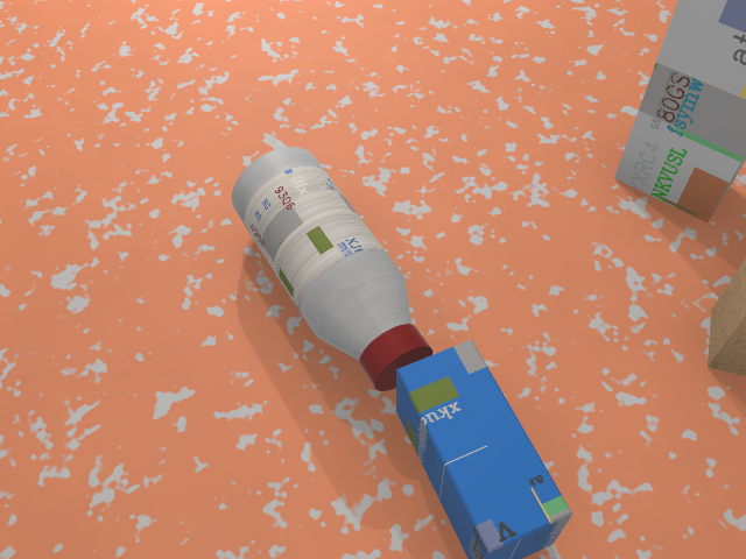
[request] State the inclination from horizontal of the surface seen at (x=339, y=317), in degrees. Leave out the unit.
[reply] 50
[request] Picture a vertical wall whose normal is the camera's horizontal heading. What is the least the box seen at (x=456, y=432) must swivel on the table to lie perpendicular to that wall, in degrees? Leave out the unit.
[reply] 21
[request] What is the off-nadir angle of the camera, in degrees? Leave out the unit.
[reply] 33
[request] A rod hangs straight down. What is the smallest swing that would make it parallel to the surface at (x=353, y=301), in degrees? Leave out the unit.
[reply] 59
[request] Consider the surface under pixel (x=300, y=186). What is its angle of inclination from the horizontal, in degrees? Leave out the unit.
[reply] 6
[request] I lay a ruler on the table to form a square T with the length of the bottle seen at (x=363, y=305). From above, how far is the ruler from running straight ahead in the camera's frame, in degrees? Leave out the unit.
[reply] 59
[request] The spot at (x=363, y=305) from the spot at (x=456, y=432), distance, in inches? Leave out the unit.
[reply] 2.7
